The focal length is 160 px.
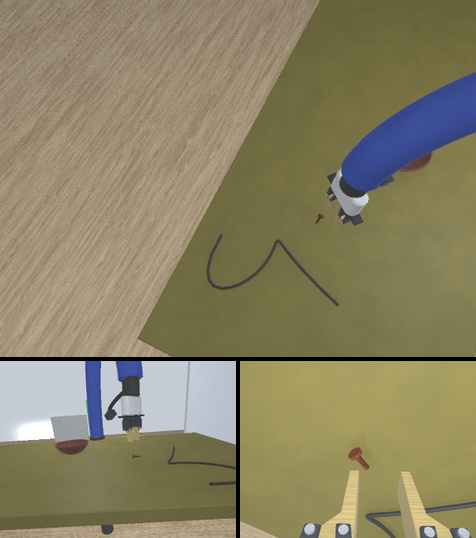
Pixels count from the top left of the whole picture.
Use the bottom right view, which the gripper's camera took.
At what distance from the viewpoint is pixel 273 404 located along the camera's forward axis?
14.5cm

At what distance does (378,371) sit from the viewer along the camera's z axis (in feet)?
0.401

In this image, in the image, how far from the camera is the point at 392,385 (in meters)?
0.127

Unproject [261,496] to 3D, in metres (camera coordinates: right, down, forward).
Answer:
(-0.131, 0.064, 0.228)

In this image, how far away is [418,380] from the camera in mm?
123

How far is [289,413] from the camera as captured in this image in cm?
14.9

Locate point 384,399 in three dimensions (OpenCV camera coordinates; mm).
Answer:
(22, -41, 134)

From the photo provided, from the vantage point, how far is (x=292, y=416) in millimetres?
150

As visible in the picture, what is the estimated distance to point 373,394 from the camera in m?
0.132

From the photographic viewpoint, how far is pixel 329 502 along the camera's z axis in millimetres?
226

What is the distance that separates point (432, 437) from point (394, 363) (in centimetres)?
7.5

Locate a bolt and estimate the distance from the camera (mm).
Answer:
(356, 456), 155 mm
